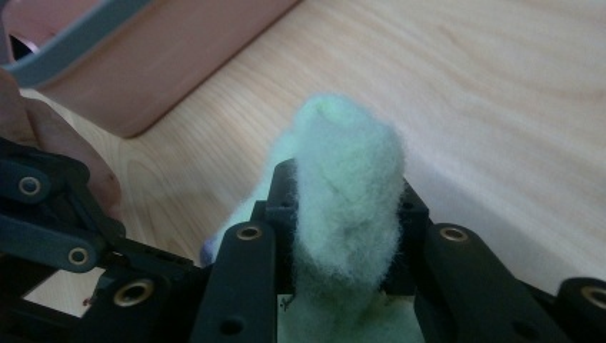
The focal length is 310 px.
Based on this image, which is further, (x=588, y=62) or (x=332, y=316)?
(x=588, y=62)

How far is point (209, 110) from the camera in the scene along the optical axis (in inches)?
9.56

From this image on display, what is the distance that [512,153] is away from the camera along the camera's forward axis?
0.507 feet

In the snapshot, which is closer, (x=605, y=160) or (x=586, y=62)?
(x=605, y=160)

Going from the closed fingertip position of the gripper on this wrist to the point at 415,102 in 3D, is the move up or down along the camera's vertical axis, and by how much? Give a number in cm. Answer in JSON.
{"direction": "up", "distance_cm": 4.8}

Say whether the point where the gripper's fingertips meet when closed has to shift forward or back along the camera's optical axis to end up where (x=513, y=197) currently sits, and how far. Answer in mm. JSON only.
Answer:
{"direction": "forward", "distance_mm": 33}

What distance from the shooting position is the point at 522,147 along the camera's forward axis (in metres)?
0.154

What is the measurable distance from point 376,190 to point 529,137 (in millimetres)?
128

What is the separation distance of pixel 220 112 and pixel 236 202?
0.081 m

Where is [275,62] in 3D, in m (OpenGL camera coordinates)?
(-0.022, 0.086, -0.245)

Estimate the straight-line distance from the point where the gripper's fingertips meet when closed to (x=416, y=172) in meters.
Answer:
0.075

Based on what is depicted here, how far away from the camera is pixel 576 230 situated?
5.17 inches

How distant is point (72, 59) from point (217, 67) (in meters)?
0.102

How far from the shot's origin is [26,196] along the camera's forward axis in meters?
0.081

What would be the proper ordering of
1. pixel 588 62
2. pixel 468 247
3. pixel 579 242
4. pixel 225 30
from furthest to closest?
pixel 225 30, pixel 588 62, pixel 579 242, pixel 468 247

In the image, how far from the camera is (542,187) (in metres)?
0.143

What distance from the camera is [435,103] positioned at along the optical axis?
0.596 ft

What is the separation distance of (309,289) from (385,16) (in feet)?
0.712

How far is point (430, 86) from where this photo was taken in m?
0.188

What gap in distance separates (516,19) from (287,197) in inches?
7.94

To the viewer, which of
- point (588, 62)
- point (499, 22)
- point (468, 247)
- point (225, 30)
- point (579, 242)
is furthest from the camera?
point (225, 30)

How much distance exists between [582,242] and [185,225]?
0.205 m

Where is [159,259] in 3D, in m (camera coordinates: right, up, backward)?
(-0.040, -0.025, -0.086)

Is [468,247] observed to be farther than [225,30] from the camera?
No

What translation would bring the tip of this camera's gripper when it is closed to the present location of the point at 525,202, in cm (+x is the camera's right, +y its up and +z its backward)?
(9.4, -0.8, -3.0)

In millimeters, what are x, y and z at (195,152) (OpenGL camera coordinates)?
(-78, 14, -227)

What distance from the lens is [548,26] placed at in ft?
0.595
